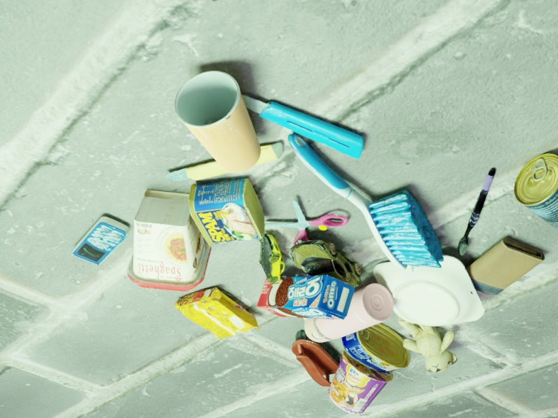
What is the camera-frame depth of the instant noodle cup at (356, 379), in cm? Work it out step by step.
Edges: (341, 355), (391, 379)
Physical span parallel to the image plane ≈ 11.1 cm
Span in pixels = √((391 - 341)² + (379 - 355)²) = 55 px
Focal length ≈ 670 px
Depth = focal length · physical span / span in pixels = 670 · 11.1 / 55 = 135.2 cm
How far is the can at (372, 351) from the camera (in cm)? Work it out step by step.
Edges: (344, 349), (407, 349)
Physical span parallel to the image plane ≈ 12.0 cm
Span in pixels = 407 - 344 = 63 px
Depth = focal length · physical span / span in pixels = 670 · 12.0 / 63 = 127.6 cm
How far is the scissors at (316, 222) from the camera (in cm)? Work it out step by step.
Edges: (265, 227), (349, 215)
Physical span parallel to the image plane ≈ 12.9 cm
Span in pixels = √((349 - 265)² + (227 - 215)²) = 85 px
Depth = focal length · physical span / span in pixels = 670 · 12.9 / 85 = 101.7 cm
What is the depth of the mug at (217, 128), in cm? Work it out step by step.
Edges: (192, 77), (256, 165)
Physical span parallel to the image plane ≈ 13.2 cm
Span in pixels = √((256 - 192)² + (165 - 77)²) = 109 px
Depth = focal length · physical span / span in pixels = 670 · 13.2 / 109 = 81.1 cm
